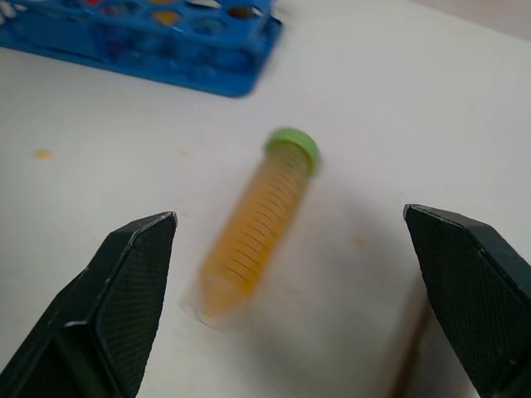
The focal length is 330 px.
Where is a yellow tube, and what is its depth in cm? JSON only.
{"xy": [256, 223], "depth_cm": 16.6}
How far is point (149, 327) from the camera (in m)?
0.076
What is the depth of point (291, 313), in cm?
15.6
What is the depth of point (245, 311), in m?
0.156
